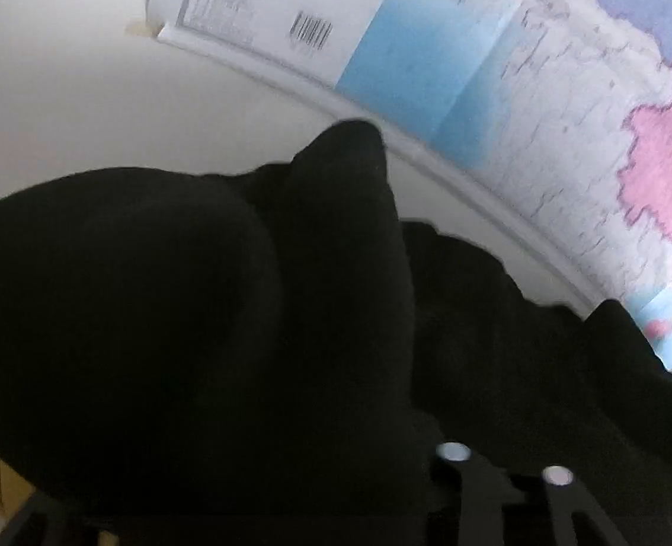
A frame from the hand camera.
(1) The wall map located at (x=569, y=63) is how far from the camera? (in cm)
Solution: 21.0 cm
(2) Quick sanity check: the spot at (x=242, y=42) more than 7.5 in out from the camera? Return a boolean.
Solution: true
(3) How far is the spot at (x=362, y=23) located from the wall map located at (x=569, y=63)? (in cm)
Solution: 16.9 cm
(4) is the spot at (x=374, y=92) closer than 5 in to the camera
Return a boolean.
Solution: false
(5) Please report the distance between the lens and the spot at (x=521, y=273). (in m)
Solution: 0.320 m
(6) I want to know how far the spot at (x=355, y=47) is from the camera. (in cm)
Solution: 25.7 cm
